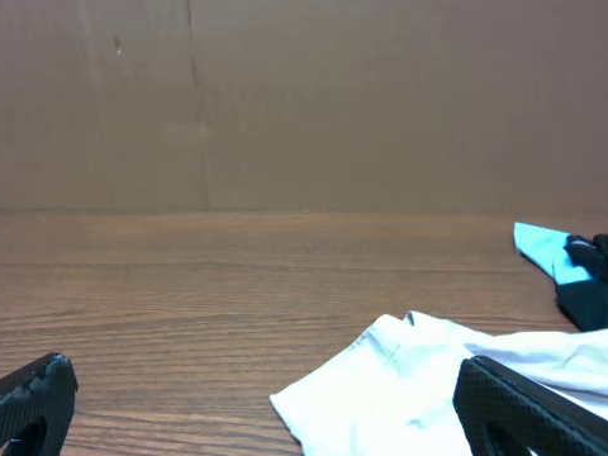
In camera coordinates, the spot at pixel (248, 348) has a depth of 363 mm.
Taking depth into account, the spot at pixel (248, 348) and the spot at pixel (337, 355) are 78 mm apart.
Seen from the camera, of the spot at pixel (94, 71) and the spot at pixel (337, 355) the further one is the spot at pixel (94, 71).
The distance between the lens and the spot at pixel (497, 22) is 529 mm.
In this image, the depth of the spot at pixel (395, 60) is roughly 544 mm.
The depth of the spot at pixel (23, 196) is 611 mm.
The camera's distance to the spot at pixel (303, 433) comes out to 288 mm.
